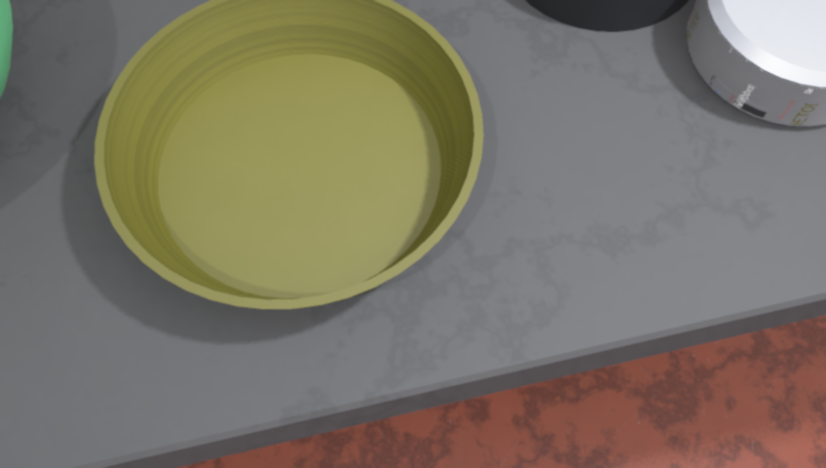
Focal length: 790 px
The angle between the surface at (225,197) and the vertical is 90 deg.
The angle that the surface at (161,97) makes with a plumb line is 23 deg.
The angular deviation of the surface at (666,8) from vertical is 0 deg.
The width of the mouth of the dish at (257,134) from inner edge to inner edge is 14 cm.
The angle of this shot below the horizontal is 64 deg.
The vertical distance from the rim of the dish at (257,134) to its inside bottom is 3 cm.
